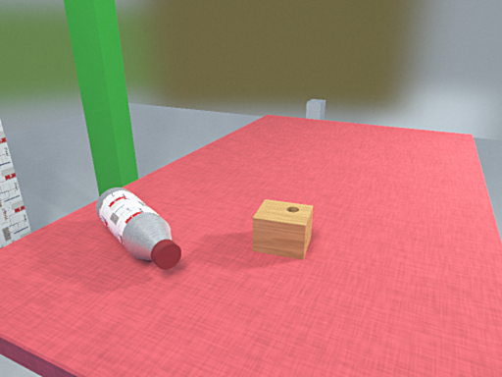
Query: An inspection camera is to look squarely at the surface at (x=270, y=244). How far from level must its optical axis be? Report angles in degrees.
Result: 0
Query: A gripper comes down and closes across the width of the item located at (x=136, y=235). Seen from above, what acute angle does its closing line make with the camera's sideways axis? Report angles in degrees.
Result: 38
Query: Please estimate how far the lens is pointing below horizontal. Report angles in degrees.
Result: 24
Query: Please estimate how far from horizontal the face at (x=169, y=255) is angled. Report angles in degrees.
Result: 90
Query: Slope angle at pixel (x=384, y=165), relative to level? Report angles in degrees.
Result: 0
